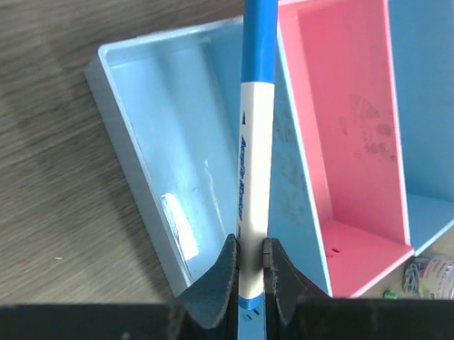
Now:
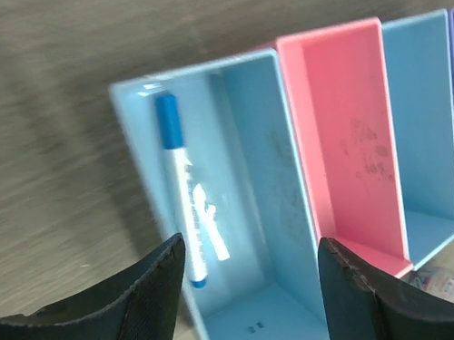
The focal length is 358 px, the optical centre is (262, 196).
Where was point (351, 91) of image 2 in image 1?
[351, 63]
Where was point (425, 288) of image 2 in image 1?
[421, 275]
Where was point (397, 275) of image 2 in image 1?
[398, 262]
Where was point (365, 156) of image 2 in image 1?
[365, 135]
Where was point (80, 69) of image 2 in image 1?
[43, 35]
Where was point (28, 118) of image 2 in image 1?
out of view
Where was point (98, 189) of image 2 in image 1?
[70, 173]
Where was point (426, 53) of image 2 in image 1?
[431, 22]
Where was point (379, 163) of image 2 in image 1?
[380, 143]
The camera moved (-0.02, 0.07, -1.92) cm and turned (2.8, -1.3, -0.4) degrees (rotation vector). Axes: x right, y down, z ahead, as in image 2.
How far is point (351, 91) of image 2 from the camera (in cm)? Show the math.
In image 1: (351, 63)
Lens distortion: small
Without the rotation = (351, 63) rotated by (-2.8, 1.3, 0.4) degrees = (359, 82)
Disparity in y = 82 - 91 = -9 px, too small to triangulate
Estimated depth ≈ 23.6 cm
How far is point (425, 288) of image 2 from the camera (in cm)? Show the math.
In image 1: (421, 275)
Lens distortion: small
Without the rotation = (421, 275) rotated by (-2.8, 1.3, 0.4) degrees = (432, 296)
Disparity in y = 296 - 288 = 8 px, too small to triangulate
Estimated depth ≈ 37.5 cm
